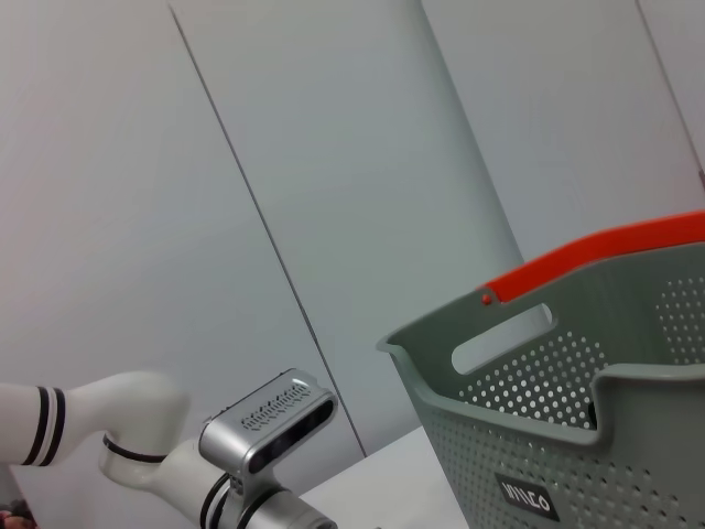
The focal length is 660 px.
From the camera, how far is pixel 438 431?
0.479m

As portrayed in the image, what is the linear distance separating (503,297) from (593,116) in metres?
0.243

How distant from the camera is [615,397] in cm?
28.2

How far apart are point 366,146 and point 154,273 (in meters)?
0.326

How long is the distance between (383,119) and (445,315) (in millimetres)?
426

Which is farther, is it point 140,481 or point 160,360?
point 160,360

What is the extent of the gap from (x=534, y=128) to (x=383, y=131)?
0.700ft

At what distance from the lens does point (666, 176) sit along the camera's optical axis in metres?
0.644

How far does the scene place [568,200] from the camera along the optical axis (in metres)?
0.800

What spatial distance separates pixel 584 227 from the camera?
794mm

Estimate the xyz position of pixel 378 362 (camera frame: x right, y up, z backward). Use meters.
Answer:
(0.026, -0.130, -0.915)

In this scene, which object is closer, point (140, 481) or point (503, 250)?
point (140, 481)

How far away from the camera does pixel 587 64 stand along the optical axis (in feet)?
2.236

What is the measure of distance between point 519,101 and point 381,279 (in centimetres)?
29.2

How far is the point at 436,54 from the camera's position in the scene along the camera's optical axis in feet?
3.091

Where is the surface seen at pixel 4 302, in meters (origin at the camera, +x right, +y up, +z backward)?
(-0.408, -0.041, -0.775)

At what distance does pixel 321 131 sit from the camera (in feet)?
2.932

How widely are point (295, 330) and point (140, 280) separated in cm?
20.5

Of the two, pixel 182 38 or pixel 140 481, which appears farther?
pixel 182 38

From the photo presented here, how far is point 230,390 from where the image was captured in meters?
0.852

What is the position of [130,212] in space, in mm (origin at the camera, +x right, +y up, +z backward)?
(-279, 67, -818)
